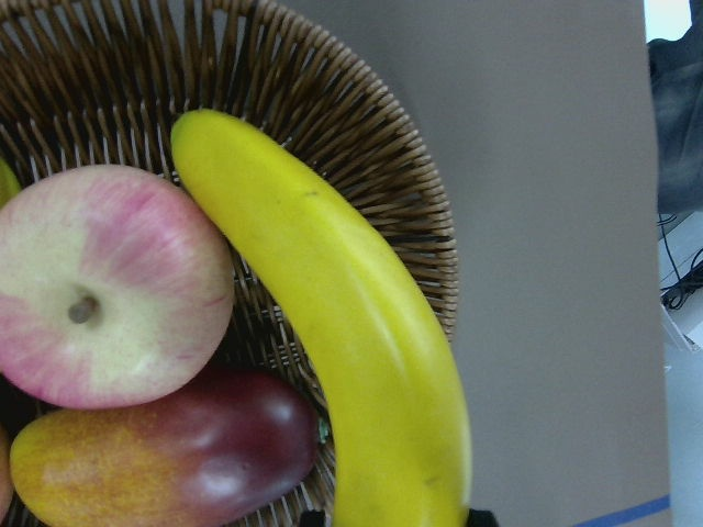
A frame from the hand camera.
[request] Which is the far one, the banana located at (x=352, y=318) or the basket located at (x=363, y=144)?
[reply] the basket
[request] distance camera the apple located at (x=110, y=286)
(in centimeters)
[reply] 16.1 centimeters
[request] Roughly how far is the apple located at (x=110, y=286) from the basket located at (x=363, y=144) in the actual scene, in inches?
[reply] 4.4 inches
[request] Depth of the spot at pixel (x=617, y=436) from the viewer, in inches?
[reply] 12.0 inches
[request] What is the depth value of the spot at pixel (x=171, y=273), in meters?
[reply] 0.165 meters
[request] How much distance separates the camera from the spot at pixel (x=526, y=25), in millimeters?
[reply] 243 millimeters
